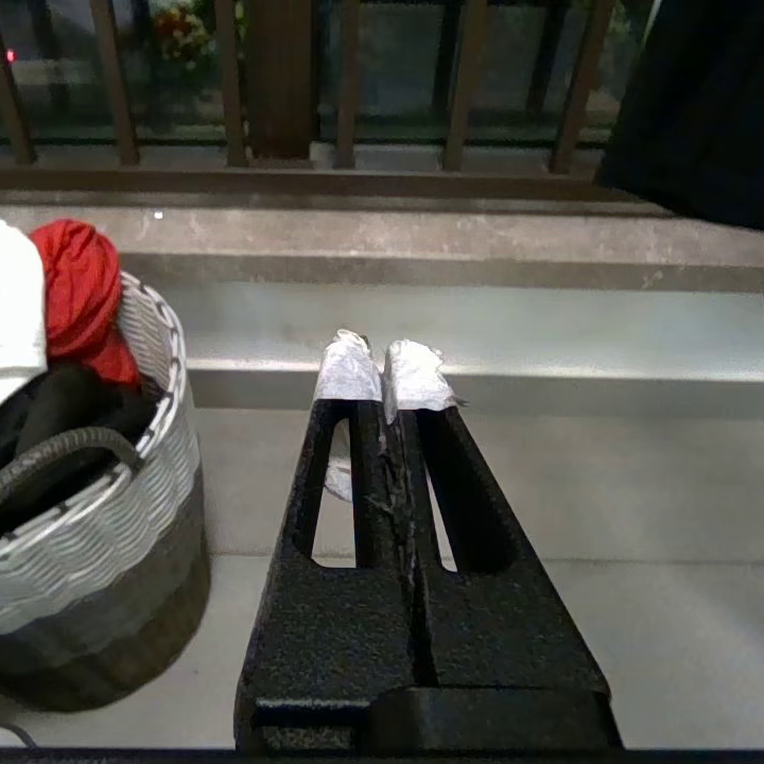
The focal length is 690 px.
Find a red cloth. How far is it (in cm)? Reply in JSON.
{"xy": [80, 288], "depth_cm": 61.6}
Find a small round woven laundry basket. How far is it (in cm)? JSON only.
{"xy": [104, 551], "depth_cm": 51.6}
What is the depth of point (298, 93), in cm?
78.9
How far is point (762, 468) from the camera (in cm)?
91.6
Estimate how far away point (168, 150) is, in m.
0.847
